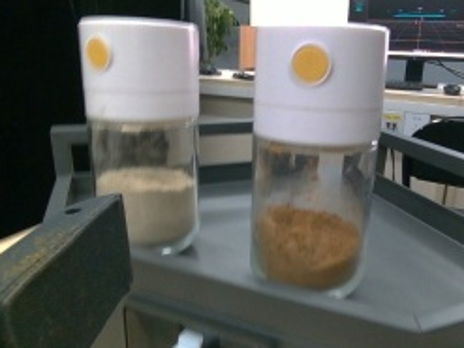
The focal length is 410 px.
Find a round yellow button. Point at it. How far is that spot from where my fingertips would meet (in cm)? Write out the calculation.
Where the fingertips would meet: at (321, 206), depth ~ 11.2 cm
Round yellow button: at (310, 59), depth ~ 17.2 cm
Ahead = object depth - fingertip depth = 17.2 - 11.2 = 6.0 cm
Right of the fingertips ~ 0.0 cm
Down from the fingertips ~ -5.8 cm
Total distance = sqrt(ahead**2 + right**2 + down**2) = sqrt(6.0**2 + 0.0**2 + (-5.8)**2) = 8.3 cm
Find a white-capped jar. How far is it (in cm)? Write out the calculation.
Location: (138, 49)
Opposite edges: (91, 135), (196, 135)
Apparent size = 196 - 91 = 105 px
Actual size ~ 5.5 cm
Distance from the camera = focal length * actual size / apparent size = 410 * 5.5 / 105 = 21.5 cm
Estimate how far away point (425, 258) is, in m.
0.27
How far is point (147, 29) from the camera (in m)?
0.20
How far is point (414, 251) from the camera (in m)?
0.27
